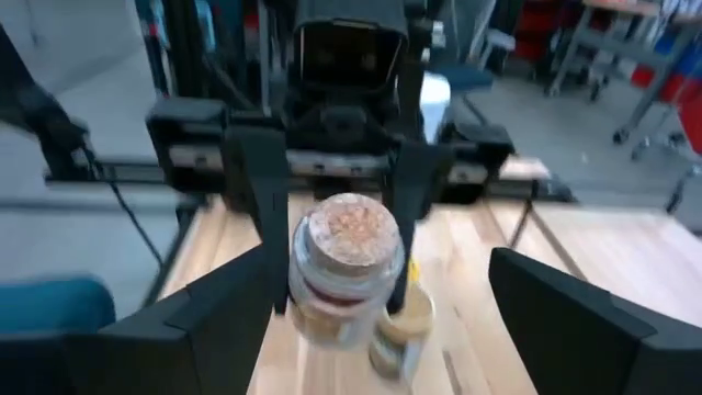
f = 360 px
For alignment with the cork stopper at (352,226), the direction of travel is left.
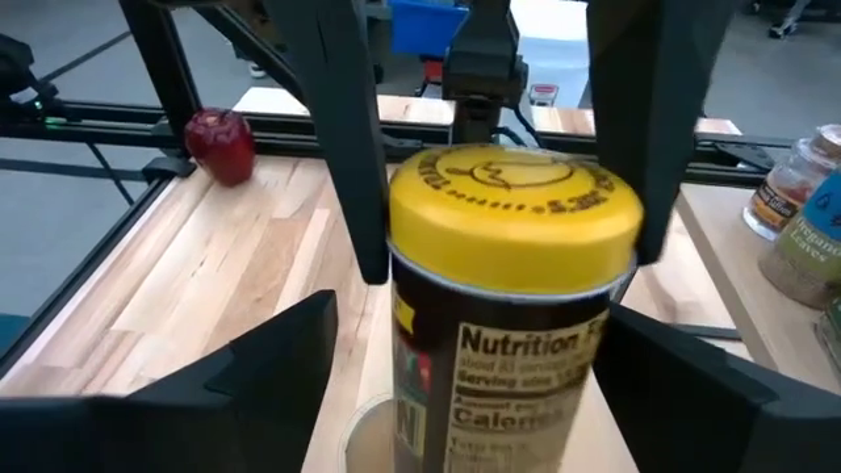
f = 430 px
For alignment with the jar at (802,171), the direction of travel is right.
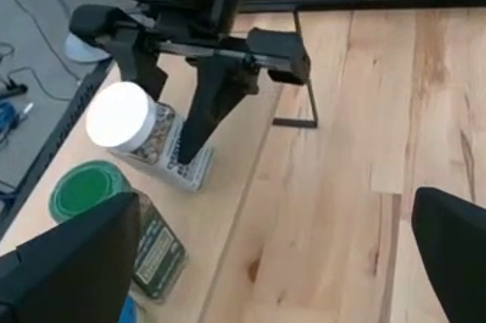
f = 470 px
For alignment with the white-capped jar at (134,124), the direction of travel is left.
